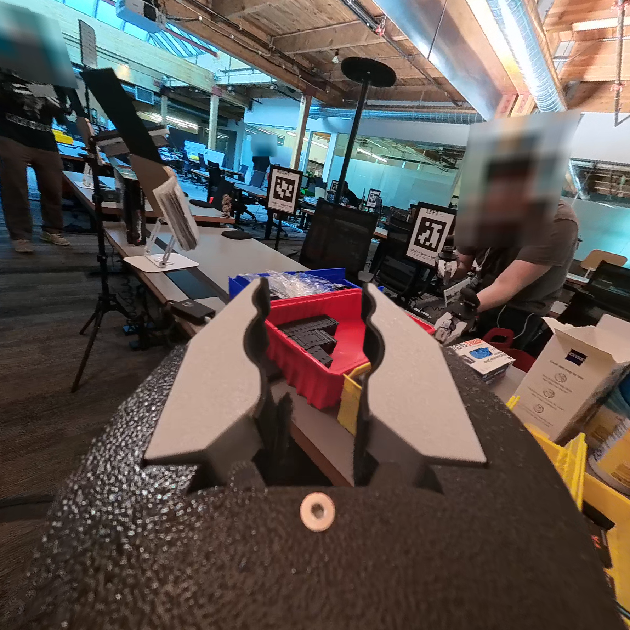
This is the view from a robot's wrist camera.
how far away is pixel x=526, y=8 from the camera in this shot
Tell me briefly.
From the lens, pixel x=526, y=8 is about 2.28 m away.

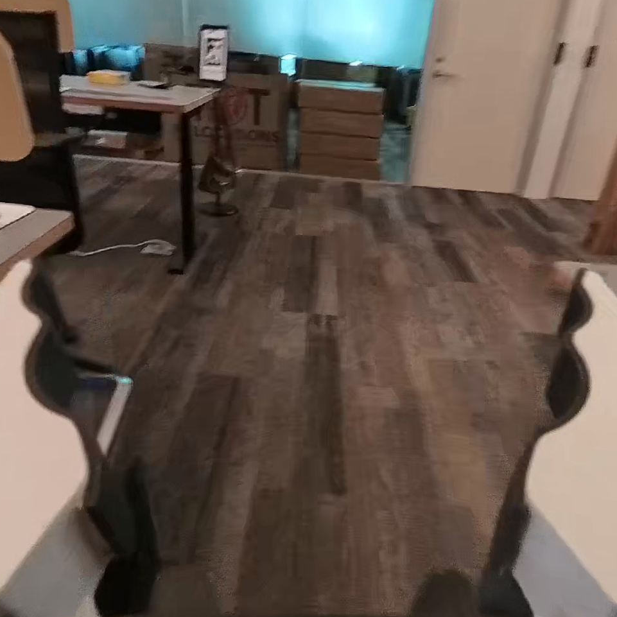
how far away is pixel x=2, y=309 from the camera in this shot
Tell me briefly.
From the lens, pixel x=2, y=309 is about 0.11 m away.

